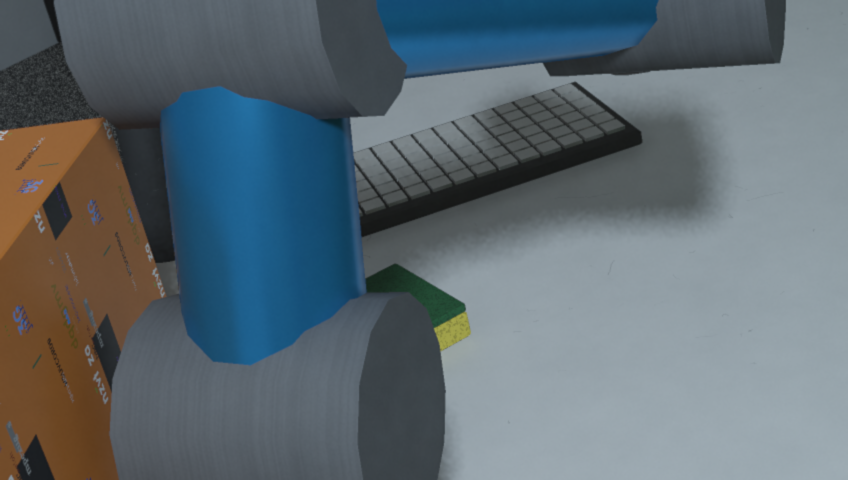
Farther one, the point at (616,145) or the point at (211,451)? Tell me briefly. Looks like the point at (616,145).
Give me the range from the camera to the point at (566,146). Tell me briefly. About 113.8 centimeters from the camera.
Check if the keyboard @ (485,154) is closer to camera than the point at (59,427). nope
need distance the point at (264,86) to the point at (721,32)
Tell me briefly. 21.6 centimeters or so.
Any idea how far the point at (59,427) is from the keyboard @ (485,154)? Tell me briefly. About 67.2 centimeters, straight-line.
